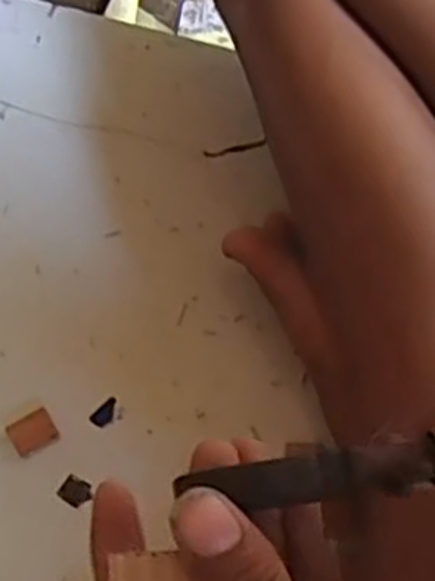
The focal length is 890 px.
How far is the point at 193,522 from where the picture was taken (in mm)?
227

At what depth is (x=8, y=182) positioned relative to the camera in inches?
20.68

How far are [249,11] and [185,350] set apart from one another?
0.578ft

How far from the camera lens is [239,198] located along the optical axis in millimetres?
514

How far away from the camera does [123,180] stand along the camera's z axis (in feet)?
1.725

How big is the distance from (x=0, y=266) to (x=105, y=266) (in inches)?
2.30

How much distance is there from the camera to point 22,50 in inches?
21.67

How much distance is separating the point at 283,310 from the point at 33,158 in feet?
0.586

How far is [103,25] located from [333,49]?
0.622ft

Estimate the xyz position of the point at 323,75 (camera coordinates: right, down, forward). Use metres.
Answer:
(0.048, -0.096, 0.416)

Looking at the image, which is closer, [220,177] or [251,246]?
[251,246]

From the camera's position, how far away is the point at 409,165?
1.329 feet

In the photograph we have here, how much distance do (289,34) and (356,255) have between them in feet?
0.358

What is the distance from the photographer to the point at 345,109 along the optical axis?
409 mm

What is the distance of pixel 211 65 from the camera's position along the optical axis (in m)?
0.551

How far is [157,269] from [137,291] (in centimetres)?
1.7

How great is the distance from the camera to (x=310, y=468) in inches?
9.60

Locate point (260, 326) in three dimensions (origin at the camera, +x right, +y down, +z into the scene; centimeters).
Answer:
(2.4, 2.1, 49.4)

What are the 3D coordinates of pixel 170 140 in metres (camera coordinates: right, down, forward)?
(-0.027, -0.086, 0.531)
